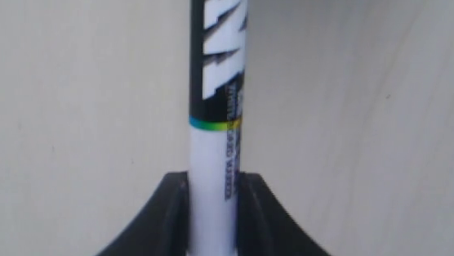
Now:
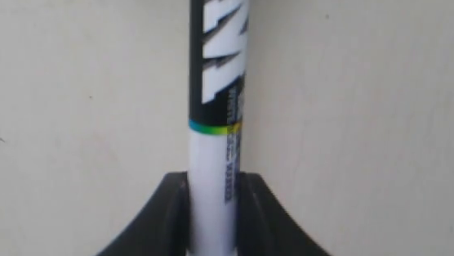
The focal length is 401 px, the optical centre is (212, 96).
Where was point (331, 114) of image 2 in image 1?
out of view
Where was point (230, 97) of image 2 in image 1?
moved
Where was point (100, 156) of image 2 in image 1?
out of view
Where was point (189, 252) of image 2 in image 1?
moved
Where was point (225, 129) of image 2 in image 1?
moved
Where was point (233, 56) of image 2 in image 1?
moved
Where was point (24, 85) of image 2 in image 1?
out of view
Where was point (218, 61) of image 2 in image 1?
moved
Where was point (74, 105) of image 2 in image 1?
out of view
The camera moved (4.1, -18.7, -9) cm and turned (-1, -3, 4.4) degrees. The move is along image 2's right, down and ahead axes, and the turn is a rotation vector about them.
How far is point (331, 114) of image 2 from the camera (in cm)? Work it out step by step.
Same point in image 1: out of view, so can't triangulate
Estimated depth ≈ 13.3 cm
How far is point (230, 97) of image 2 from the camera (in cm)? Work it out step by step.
Same point in image 1: it moved, so can't triangulate
Estimated depth ≈ 9.1 cm
